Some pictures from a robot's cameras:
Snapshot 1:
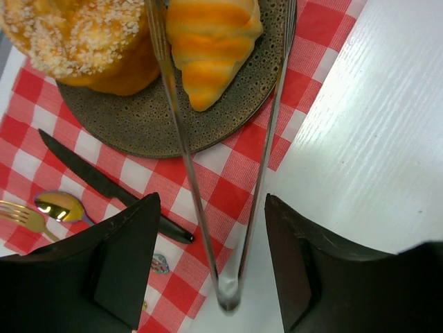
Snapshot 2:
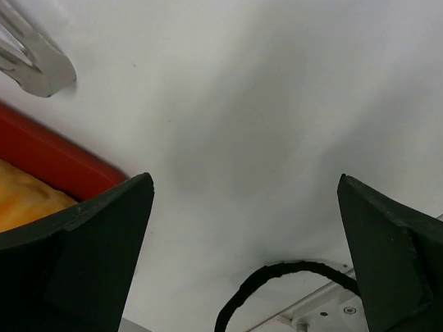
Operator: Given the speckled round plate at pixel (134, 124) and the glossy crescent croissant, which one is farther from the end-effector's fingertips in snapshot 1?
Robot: the speckled round plate
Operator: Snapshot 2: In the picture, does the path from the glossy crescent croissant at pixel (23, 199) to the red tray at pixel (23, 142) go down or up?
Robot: up
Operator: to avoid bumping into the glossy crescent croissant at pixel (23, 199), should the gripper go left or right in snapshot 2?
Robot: right
